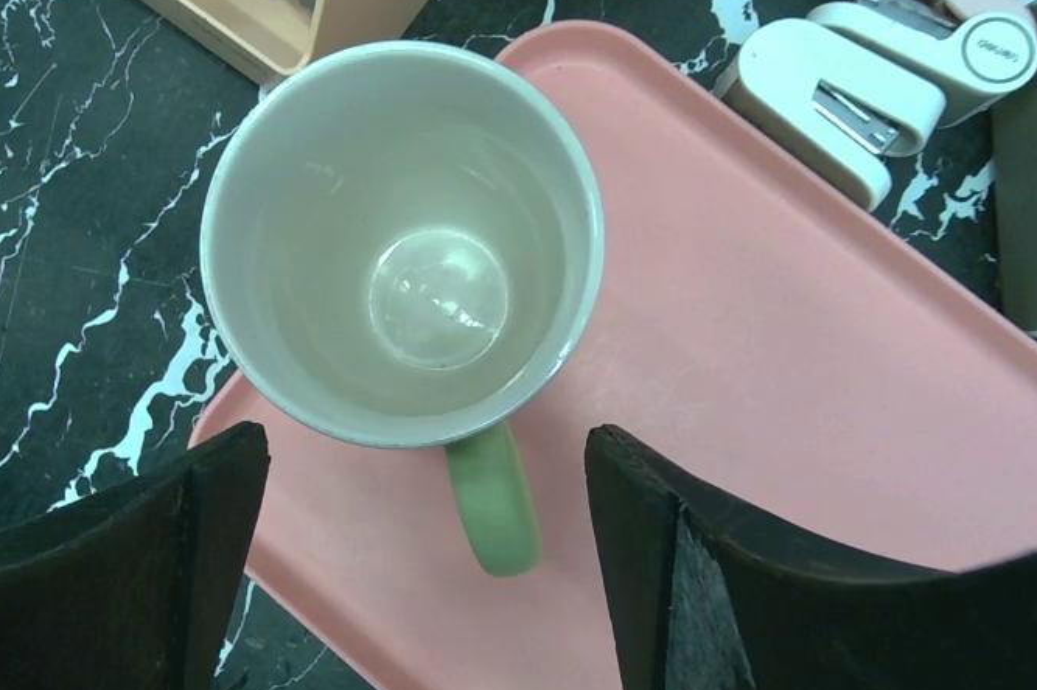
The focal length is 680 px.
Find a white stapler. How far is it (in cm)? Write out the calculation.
Position in the image: (846, 109)
Edges: (791, 151), (867, 51)
Apparent span = sqrt((867 - 791)**2 + (151 - 51)**2) = 126 px
Real span ~ 3.8 cm
Depth = focal length * real span / apparent span = 680 * 3.8 / 126 = 20.5 cm
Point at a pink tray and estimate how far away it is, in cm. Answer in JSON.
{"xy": [792, 355], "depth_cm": 22.5}
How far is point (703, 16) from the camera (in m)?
0.236
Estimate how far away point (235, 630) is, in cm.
23.7
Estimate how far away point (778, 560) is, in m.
0.072
